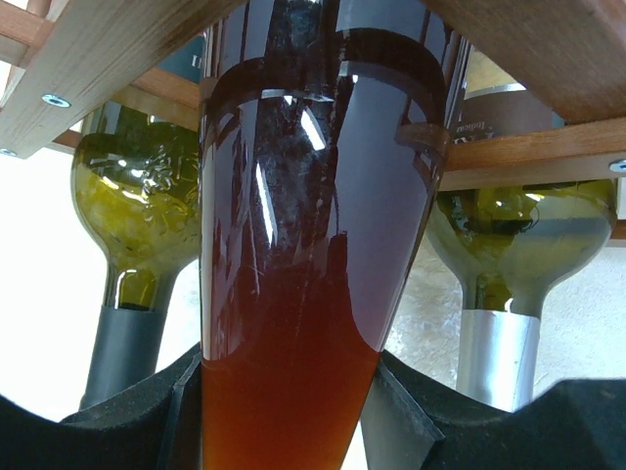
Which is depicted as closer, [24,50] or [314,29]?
[314,29]

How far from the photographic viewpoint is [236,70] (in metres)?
0.089

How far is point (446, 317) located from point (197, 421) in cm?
19.1

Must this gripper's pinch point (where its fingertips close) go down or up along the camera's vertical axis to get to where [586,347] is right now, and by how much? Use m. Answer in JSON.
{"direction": "down", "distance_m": 0.026}

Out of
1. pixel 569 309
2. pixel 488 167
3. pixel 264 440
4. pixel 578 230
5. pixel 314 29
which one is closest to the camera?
pixel 314 29

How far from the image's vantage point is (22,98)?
0.130 meters

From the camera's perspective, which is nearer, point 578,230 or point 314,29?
point 314,29

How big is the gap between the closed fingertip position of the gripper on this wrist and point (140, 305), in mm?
73

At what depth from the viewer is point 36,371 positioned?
264 mm

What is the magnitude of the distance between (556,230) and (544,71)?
87mm

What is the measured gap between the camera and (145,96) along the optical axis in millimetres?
134

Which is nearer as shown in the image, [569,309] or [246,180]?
[246,180]

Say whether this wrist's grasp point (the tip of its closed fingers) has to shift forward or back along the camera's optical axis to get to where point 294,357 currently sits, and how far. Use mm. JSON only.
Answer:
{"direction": "back", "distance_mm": 49}

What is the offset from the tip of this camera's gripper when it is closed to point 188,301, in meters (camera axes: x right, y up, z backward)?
(-0.070, -0.004, -0.119)

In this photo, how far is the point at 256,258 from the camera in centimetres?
9.3

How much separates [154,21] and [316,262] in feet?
0.208

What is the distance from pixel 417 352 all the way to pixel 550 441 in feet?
0.723

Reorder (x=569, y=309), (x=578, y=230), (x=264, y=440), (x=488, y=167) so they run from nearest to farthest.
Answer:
1. (x=264, y=440)
2. (x=488, y=167)
3. (x=578, y=230)
4. (x=569, y=309)

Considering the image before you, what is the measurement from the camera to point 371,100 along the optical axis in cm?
8.6

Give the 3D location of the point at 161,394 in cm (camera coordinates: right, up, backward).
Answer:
(-3.1, -3.2, -8.4)

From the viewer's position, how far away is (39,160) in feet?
0.935

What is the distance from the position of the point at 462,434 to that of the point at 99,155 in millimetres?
171

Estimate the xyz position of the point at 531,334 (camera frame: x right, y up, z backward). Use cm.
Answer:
(8.8, -4.0, -17.3)

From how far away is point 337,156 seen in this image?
88mm

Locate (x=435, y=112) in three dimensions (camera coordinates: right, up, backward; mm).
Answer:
(26, 27, -93)

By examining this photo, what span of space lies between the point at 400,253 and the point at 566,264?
106 mm

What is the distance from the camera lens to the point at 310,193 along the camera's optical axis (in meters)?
0.089
